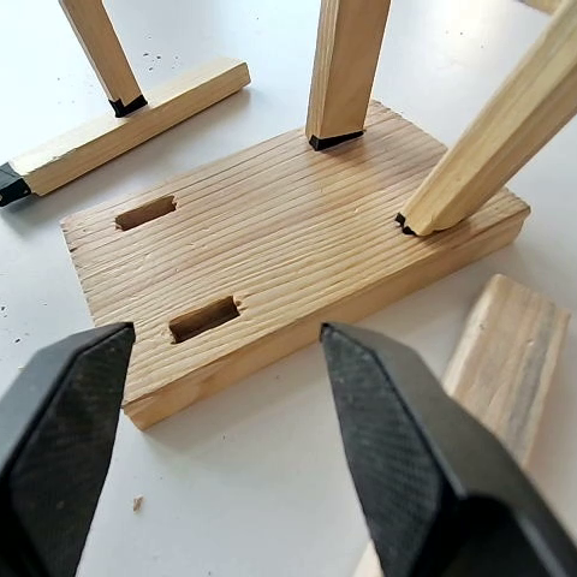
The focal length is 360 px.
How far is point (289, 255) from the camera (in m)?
0.19
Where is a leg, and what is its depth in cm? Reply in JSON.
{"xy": [351, 24], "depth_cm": 19.3}
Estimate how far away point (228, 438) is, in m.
0.17
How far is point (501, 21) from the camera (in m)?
0.36
